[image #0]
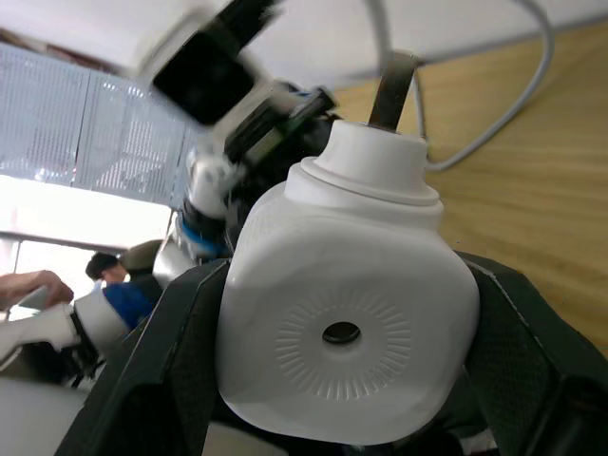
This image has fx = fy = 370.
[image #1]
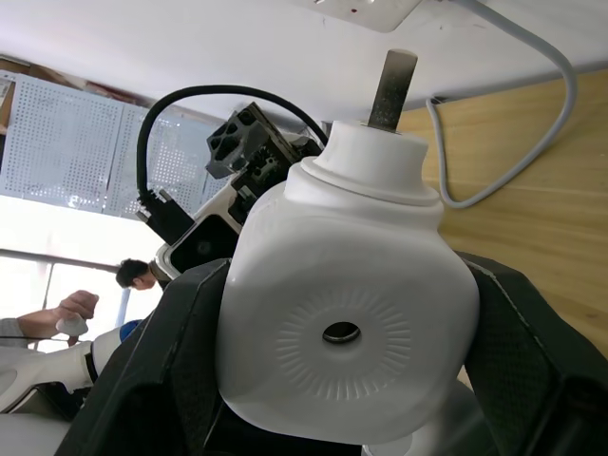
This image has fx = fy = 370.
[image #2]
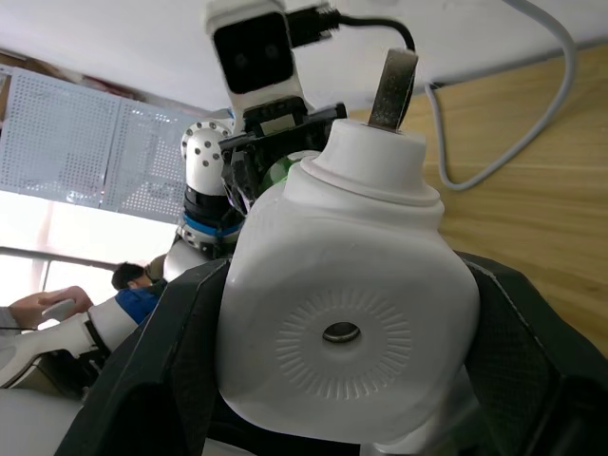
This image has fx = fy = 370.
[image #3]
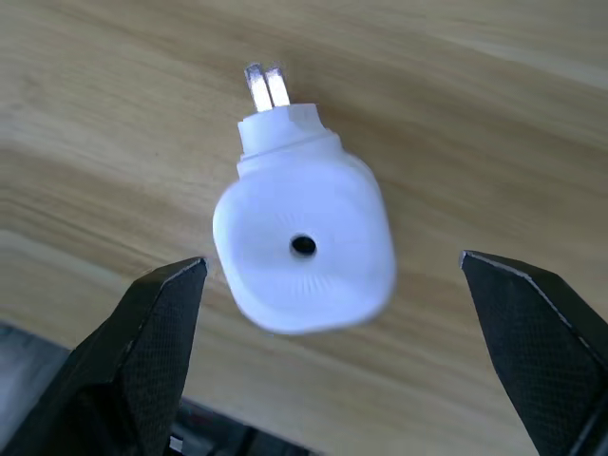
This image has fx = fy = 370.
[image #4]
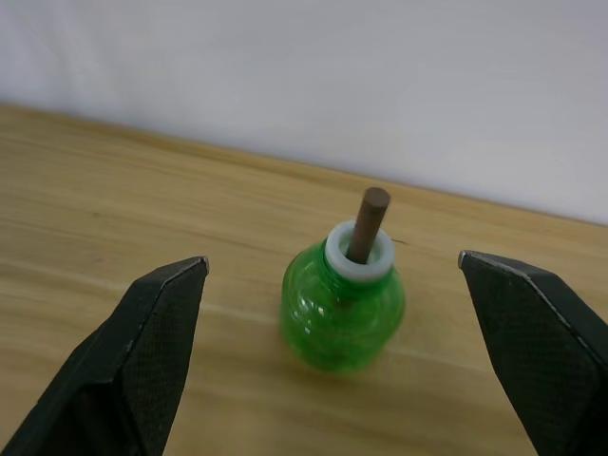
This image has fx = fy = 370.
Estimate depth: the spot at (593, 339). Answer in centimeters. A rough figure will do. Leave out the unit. 6
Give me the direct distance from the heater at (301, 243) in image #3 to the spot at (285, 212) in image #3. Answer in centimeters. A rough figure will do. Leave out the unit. 1
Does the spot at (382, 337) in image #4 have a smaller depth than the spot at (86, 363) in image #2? Yes
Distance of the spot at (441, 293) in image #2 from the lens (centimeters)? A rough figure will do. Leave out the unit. 8
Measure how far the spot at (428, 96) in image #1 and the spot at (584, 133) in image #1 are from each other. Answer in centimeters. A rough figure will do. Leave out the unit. 25
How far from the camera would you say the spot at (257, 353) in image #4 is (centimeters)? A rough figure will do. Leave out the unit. 13
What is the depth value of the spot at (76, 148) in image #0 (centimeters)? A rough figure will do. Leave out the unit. 129
